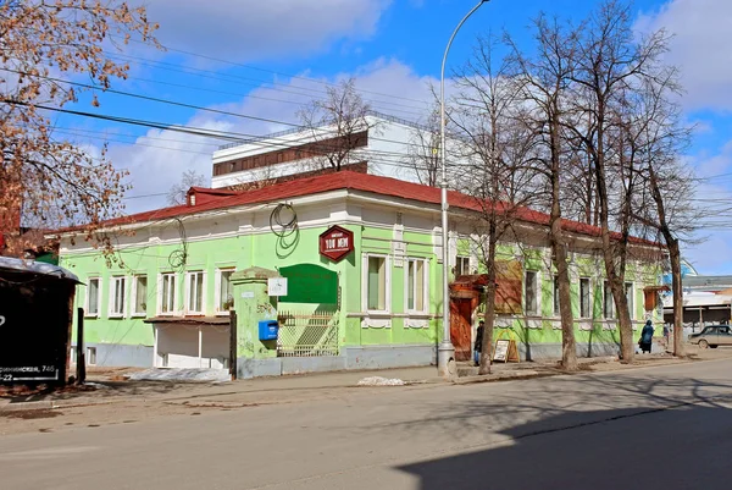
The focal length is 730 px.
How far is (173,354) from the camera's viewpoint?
2848 cm

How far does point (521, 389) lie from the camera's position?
674 inches

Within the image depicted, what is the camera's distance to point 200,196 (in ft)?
102

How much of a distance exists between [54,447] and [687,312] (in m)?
67.3

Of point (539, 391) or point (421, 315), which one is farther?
point (421, 315)

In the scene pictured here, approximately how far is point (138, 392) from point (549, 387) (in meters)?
9.98

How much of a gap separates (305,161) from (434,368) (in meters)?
39.4

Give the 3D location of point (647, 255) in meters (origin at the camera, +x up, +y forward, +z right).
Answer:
(-0.50, 33.25, 12.86)

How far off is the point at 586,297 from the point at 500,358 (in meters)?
9.39

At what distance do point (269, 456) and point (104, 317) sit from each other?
25.2 m

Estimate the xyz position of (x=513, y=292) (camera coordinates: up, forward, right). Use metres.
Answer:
(-1.87, 28.62, 5.79)

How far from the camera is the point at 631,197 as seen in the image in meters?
27.9

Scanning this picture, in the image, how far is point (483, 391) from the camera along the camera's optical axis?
16594mm

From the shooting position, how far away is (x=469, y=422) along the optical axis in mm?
11492

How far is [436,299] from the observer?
25922mm

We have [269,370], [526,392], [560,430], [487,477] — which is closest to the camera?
[487,477]

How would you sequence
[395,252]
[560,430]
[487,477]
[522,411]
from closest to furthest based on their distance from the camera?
[487,477]
[560,430]
[522,411]
[395,252]

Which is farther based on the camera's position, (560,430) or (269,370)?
(269,370)

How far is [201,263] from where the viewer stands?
2800 cm

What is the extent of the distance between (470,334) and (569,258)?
7739 mm

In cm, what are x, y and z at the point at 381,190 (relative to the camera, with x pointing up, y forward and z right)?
(186, 2459, 52)

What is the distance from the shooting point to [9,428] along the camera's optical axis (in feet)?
40.3

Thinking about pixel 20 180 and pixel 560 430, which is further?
pixel 20 180
